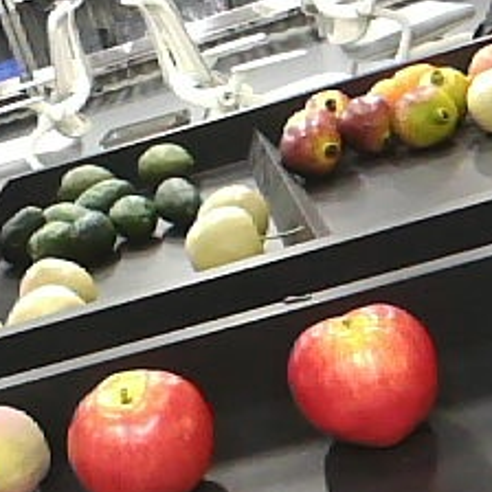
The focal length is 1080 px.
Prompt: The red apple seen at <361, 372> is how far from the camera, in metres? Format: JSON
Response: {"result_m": 0.683}

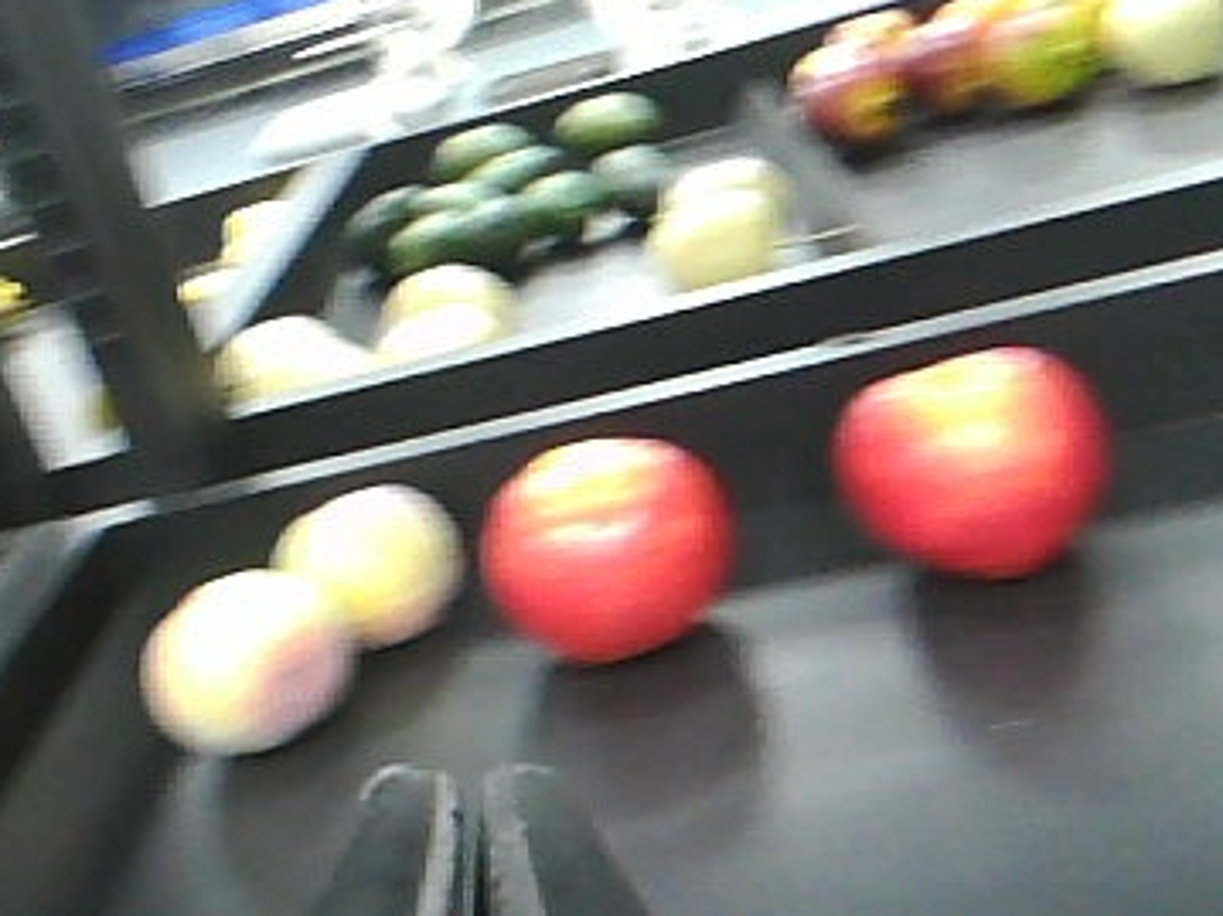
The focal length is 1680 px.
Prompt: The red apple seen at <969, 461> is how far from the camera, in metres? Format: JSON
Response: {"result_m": 0.660}

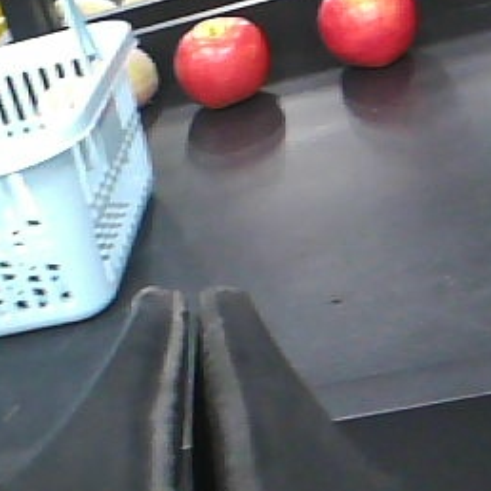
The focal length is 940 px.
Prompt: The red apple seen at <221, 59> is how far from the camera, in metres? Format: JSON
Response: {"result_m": 0.949}

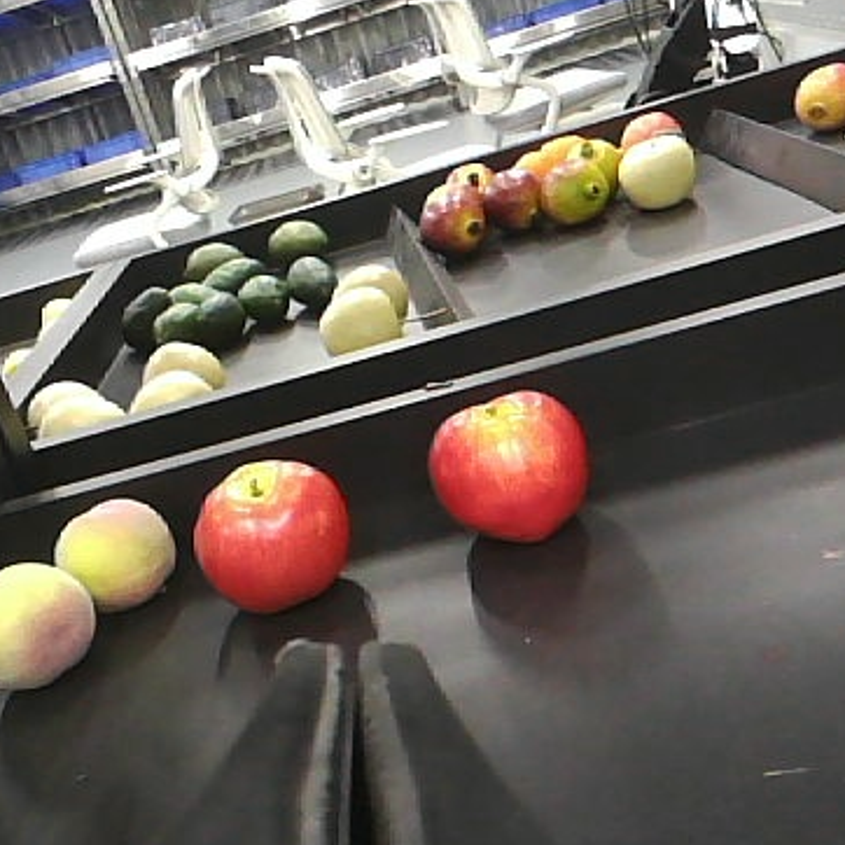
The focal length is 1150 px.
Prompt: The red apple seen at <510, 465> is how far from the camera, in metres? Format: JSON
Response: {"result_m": 0.683}

